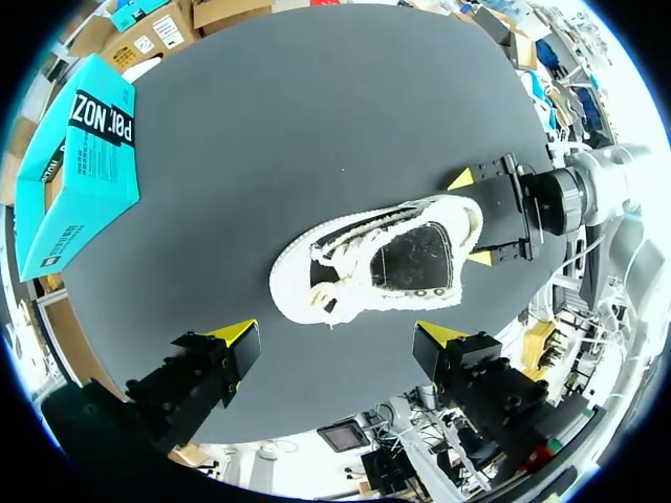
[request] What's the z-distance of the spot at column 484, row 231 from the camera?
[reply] ~29.4 centimetres
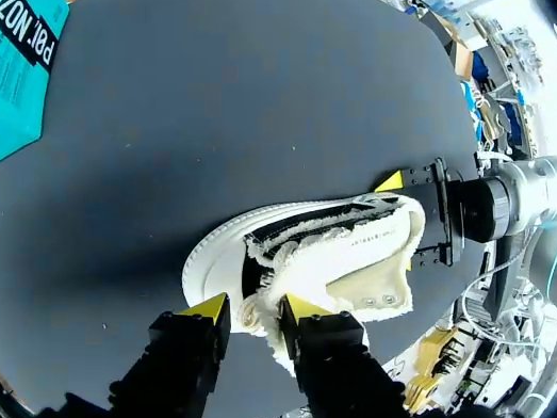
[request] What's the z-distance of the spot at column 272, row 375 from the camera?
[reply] ~22.2 centimetres
